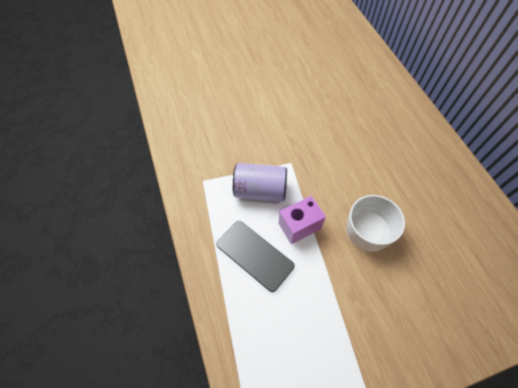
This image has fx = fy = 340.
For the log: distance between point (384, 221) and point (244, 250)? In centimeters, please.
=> 29.6
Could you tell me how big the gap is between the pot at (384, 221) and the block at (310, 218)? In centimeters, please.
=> 4.6
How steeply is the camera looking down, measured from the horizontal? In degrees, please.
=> 62
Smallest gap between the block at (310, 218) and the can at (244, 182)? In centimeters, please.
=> 2.8
